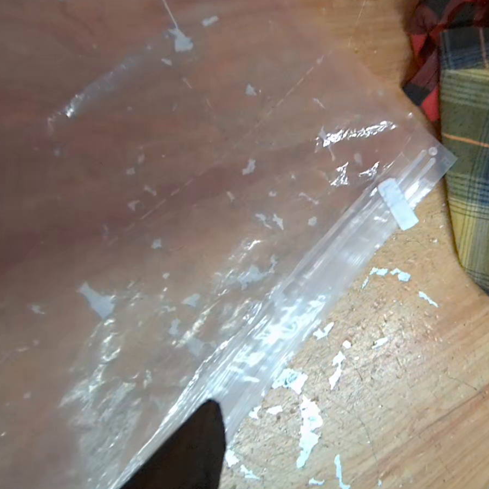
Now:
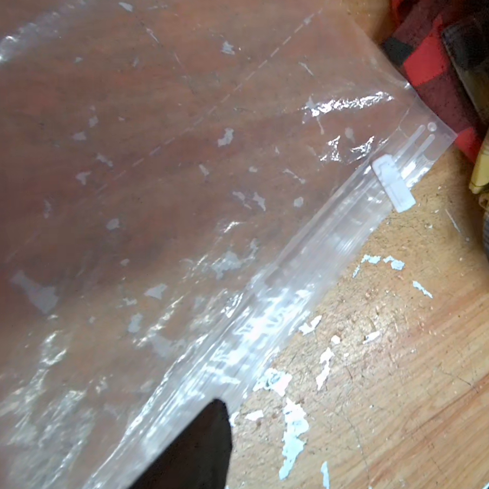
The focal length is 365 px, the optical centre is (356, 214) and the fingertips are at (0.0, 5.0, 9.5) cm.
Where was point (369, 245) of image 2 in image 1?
[377, 259]
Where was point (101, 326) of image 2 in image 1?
[147, 329]
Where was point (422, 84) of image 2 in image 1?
[438, 119]
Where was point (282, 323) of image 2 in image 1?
[296, 330]
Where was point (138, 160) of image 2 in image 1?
[176, 189]
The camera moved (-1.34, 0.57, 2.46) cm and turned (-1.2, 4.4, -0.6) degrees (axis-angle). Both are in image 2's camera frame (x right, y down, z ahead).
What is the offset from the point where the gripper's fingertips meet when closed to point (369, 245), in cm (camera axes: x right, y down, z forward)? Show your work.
Match in image 1: (377, 259)
Lens distortion: small
Without the rotation = (377, 259) rotated by (1.2, -4.4, 0.6) degrees = (348, 251)
Shift in x = 348 − 369 = -21 px
Pixels from centre = 348 − 356 = -8 px
Depth = (focal length × move right − pixels from centre × move ahead) / shift = (365 × (-1.34) − (-8) × 2.46) / (-21) = (-489.1 − (-19.68)) / (-21) = -469.42 / (-21) = 22.4 cm
Right of the camera = (x − centre x) × depth / focal length = (369 − 356) × 22.4 / 365 = 0.8 cm
Down from the camera = (y − centre y) × depth / focal length = (245 − 214) × 22.4 / 365 = 1.9 cm
From the fingertips = (right, down, depth) − fingertips = (0.8, 1.9, 22.4) − (0.0, 5.0, 9.5) = (0.8, -3.1, 12.9) cm
Between the fingers? no
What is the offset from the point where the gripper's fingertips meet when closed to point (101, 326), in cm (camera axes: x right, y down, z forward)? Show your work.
Match in image 1: (147, 329)
Lens distortion: small
Without the rotation = (147, 329) rotated by (1.2, -4.4, 0.6) degrees = (108, 324)
Shift in x = 108 − 101 = 7 px, too small to triangulate
Depth by eye ≈ 16.3 cm
Right of the camera ≈ -11.4 cm
Down from the camera ≈ 4.7 cm
From the fingertips = (right, down, depth) − fingertips = (-11.4, 4.7, 16.3) − (0.0, 5.0, 9.5) = (-11.4, -0.3, 6.8) cm
Between the fingers? no
